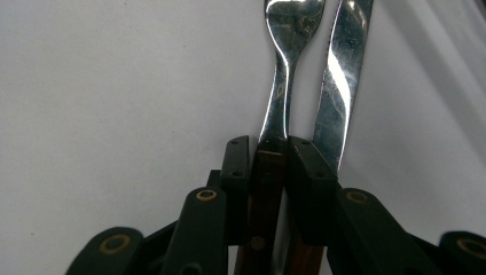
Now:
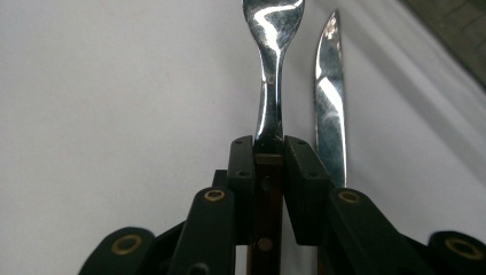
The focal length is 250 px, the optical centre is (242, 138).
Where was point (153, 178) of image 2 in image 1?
[111, 139]
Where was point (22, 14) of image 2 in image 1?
out of view
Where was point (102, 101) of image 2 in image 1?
[41, 38]
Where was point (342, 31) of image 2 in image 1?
out of view
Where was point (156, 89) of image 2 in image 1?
[113, 27]
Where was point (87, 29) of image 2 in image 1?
out of view
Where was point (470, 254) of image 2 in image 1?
on the gripper
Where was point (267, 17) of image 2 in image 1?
out of view
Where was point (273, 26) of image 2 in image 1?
out of view
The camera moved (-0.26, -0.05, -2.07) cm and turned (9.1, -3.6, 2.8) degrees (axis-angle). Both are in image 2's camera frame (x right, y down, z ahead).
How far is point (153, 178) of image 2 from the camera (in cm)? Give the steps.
Match in image 1: (111, 139)
Lens distortion: small
Without the rotation = (111, 139) rotated by (-9.1, 3.6, -2.8) degrees = (130, 184)
Parallax in x = 130 - 153 = -23 px
Pixels from centre = 130 - 242 = -112 px
Depth = (focal length * move right - pixels from centre * move ahead) / parallax = (250 * (-0.26) - (-112) * (-2.07)) / (-23) = (-65 - 231.84) / (-23) = -296.84 / (-23) = 12.9 cm
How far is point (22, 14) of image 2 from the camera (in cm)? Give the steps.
Match in image 1: out of view, so can't triangulate
Depth by eye: about 13.6 cm
